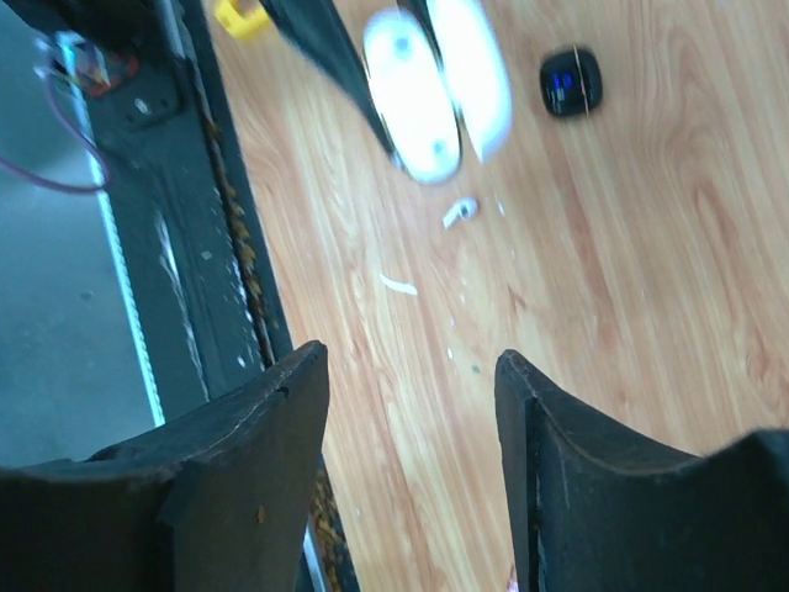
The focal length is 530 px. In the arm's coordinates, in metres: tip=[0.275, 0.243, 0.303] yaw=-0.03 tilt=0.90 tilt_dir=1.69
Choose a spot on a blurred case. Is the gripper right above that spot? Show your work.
Blurred case: at (413, 99)
Going straight down, the gripper lands at: (494, 317)
Gap right in the picture ≈ -0.002 m
Gap up in the picture ≈ 0.079 m
Picture right, in the arm's axes = (cos(yaw), sin(yaw)) = (cos(-0.03), sin(-0.03)) = (1.000, -0.030)
Picture up, in the arm's axes = (-sin(yaw), cos(yaw)) = (0.030, 1.000)
Move = gap right × picture right + gap up × picture up = -0.002 × (1.000, -0.030) + 0.079 × (0.030, 1.000) = (0.000, 0.079) m
New position = tip + move = (0.275, 0.243) + (0.000, 0.079) = (0.275, 0.322) m
Distance to move = √(0.000² + 0.079²) = 0.079 m
Lined up (within 0.02 m)? 0.079 ≥ 0.02, so no
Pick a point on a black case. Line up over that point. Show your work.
Black case: at (568, 82)
Going straight down, the gripper lands at: (494, 317)
Gap right in the picture ≈ 0.060 m
Gap up in the picture ≈ 0.178 m
Picture right, in the arm's axes = (cos(yaw), sin(yaw)) = (cos(-0.03), sin(-0.03)) = (1.000, -0.030)
Picture up, in the arm's axes = (-sin(yaw), cos(yaw)) = (0.030, 1.000)
Move = gap right × picture right + gap up × picture up = 0.060 × (1.000, -0.030) + 0.178 × (0.030, 1.000) = (0.065, 0.176) m
New position = tip + move = (0.275, 0.243) + (0.065, 0.176) = (0.340, 0.419) m
Distance to move = √(0.065² + 0.176²) = 0.188 m
Lined up to begin with (within 0.02 m)? 0.188 ≥ 0.02, so no
